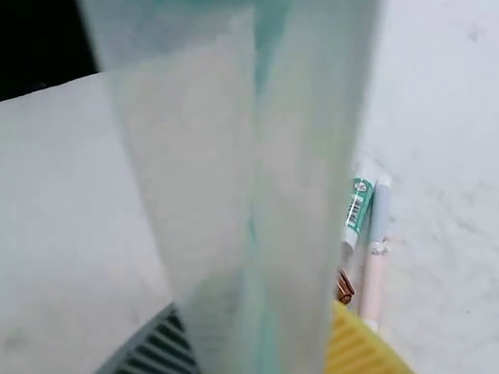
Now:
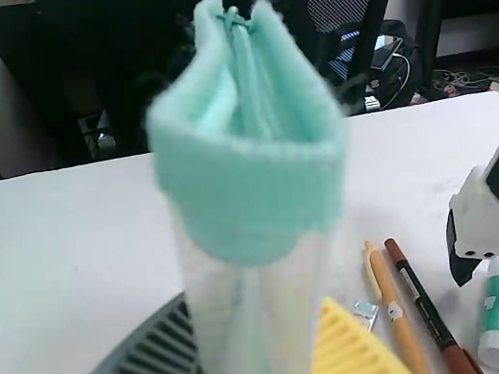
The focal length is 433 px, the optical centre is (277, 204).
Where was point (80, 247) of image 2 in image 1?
out of view
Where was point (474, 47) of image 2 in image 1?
out of view
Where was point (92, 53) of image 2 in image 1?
out of view
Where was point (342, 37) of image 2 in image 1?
out of view
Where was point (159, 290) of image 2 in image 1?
[21, 256]
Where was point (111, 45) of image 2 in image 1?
out of view
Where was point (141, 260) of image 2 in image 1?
out of view
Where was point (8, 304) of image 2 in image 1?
out of view
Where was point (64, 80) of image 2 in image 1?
out of view
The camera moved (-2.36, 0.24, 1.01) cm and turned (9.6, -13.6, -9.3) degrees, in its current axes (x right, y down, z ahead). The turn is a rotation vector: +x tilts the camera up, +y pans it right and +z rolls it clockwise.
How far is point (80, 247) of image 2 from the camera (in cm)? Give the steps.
In image 1: out of view, so can't triangulate
Depth by eye ≈ 37.2 cm
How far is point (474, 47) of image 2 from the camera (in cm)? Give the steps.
In image 1: out of view, so can't triangulate
Depth by eye ≈ 192.4 cm
